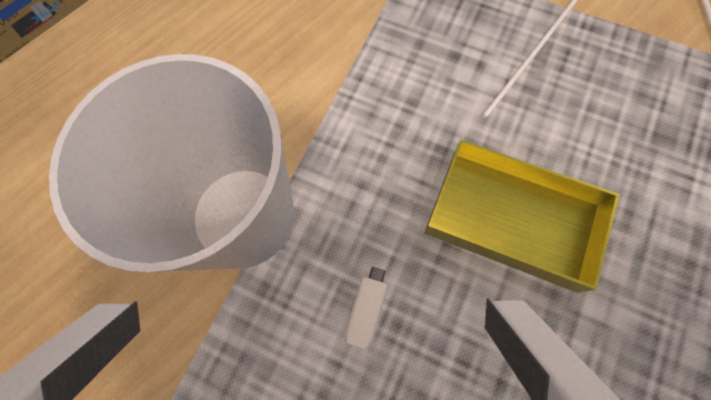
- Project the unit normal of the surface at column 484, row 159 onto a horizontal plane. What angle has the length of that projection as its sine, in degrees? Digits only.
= 89
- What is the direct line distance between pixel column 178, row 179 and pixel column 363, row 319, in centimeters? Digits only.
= 12.5
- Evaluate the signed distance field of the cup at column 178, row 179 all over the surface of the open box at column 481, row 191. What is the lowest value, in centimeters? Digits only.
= 7.3
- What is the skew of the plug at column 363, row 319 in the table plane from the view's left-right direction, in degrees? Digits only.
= 72
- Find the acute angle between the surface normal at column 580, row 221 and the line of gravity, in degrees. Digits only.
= 0
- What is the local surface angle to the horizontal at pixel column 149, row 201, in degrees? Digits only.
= 82
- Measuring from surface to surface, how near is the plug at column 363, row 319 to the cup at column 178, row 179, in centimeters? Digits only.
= 4.8
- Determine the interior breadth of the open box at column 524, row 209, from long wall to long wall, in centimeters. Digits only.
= 5.1
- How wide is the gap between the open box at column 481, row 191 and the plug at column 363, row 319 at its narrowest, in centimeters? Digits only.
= 3.1
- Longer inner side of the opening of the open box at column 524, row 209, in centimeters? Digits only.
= 8.5
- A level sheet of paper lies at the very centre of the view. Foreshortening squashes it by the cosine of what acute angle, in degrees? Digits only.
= 17
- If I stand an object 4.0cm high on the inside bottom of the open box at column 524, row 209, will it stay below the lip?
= No.
